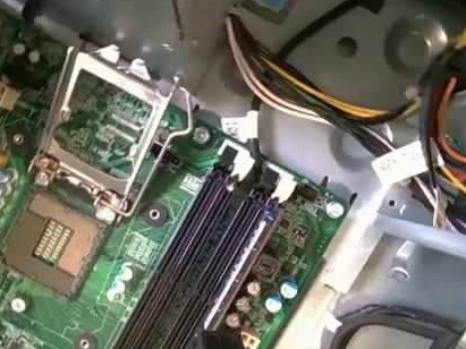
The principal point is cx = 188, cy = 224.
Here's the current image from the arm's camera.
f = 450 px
Q: quick one: x, y, z of the open processor socket from the camera in meters? axes x right, y down, z forward.
A: (-0.064, 0.009, 0.219)
Q: From the gripper camera's point of view, where exactly is the ram? Please answer with x, y, z in meters using the axes x right, y down, z forward.
A: (0.025, 0.013, 0.196)
